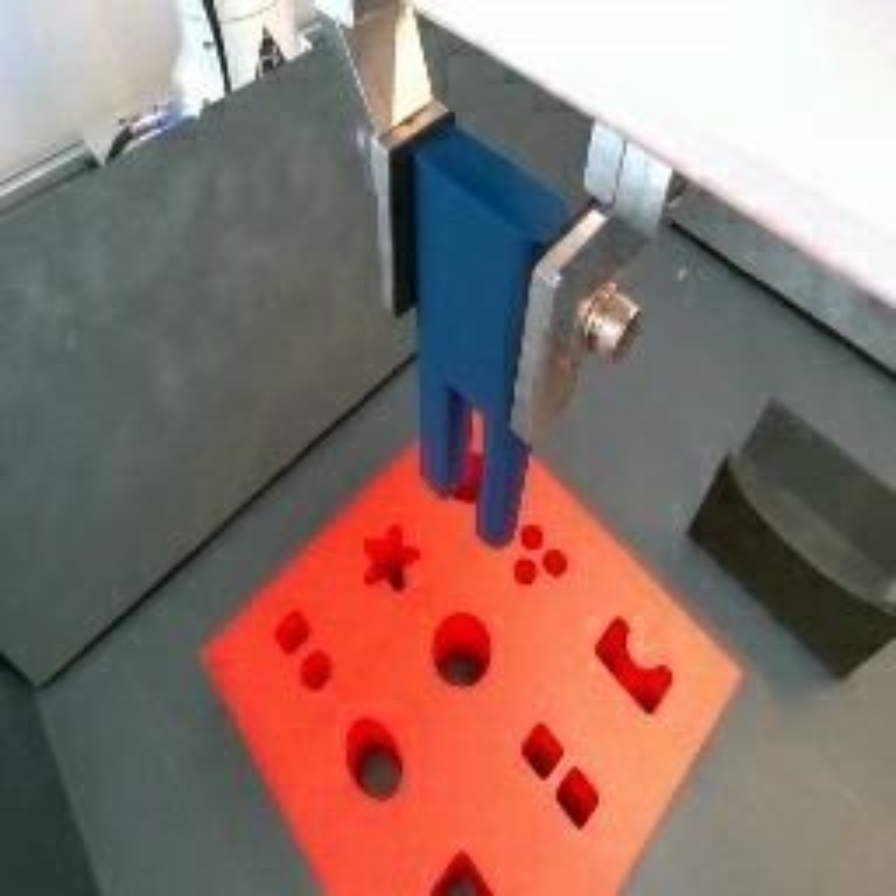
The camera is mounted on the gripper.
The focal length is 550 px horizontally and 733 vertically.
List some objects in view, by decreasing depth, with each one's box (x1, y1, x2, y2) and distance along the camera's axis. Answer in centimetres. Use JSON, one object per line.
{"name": "dark gray block", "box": [690, 402, 896, 676], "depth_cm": 40.8}
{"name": "red board with holes", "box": [206, 448, 738, 896], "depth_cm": 31.4}

